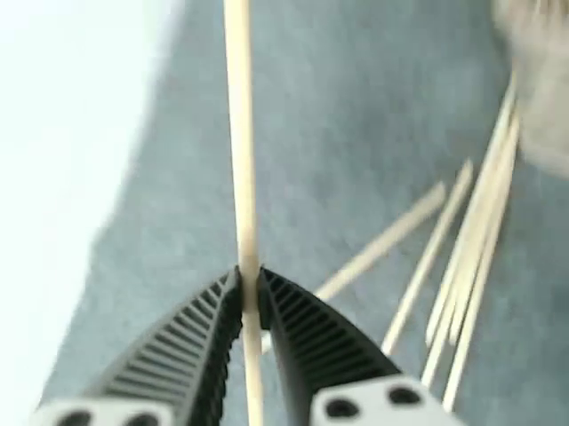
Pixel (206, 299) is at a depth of 11.0 cm.
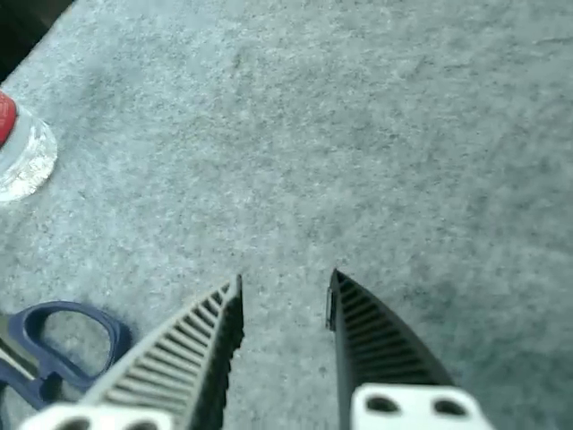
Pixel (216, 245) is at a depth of 20.3 cm.
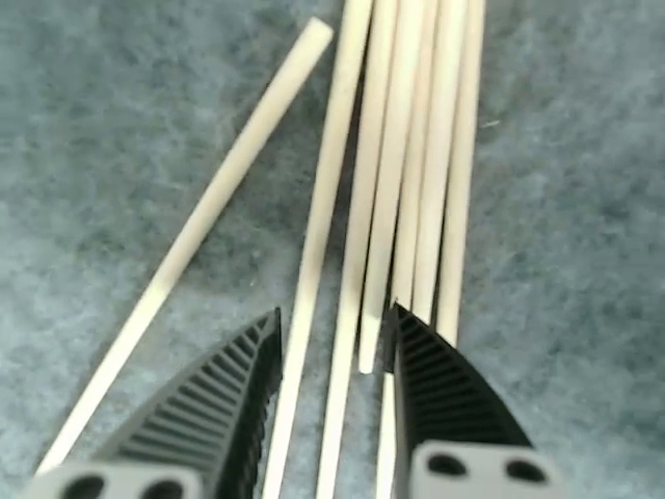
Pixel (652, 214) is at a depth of 11.9 cm.
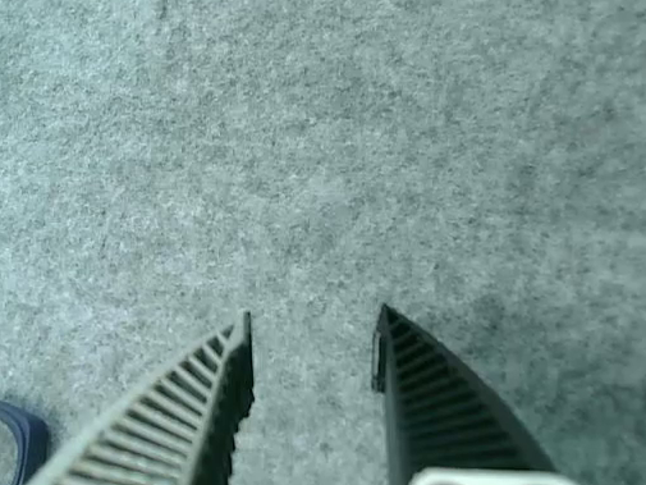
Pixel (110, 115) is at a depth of 22.5 cm.
